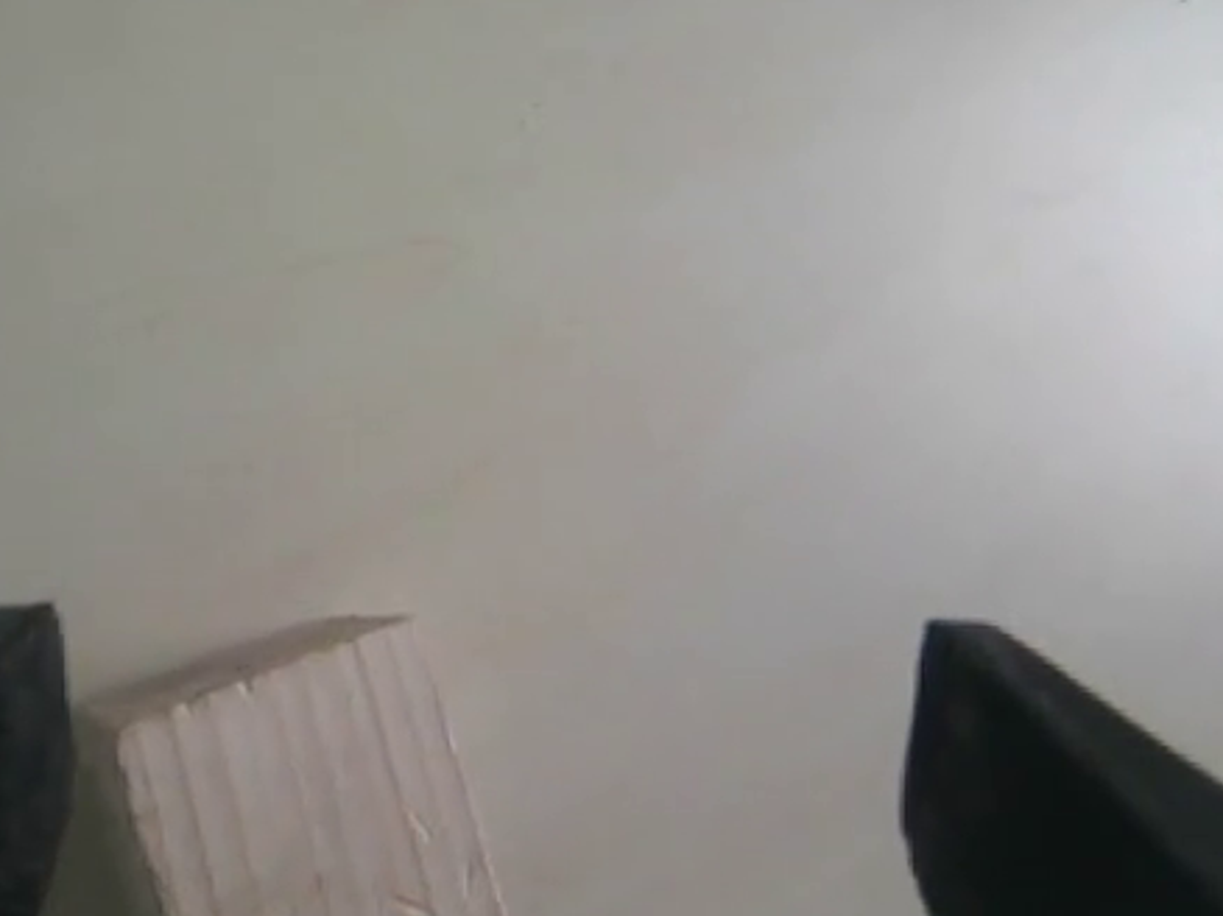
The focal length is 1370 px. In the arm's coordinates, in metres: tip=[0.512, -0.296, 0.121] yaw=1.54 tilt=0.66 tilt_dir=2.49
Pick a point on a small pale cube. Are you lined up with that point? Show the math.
Small pale cube: at (294, 828)
Spot straight below the gripper: (205, 648)
Offset right in the picture ≈ 0.009 m
Offset up in the picture ≈ -0.024 m
Picture right, in the arm's axes = (cos(yaw), sin(yaw)) = (cos(1.54), sin(1.54)) = (0.031, 1.000)
Picture up, in the arm's axes = (-sin(yaw), cos(yaw)) = (-1.000, 0.031)
Move = offset right × picture right + offset up × picture up = 0.009 × (0.031, 1.000) + (-0.024) × (-1.000, 0.031) = (0.024, 0.008) m
New position = tip + move = (0.512, -0.296) + (0.024, 0.008) = (0.536, -0.288) m
Distance to move = √(0.024² + 0.008²) = 0.025 m
Lined up (within 0.02 m)? 0.025 ≥ 0.02, so no
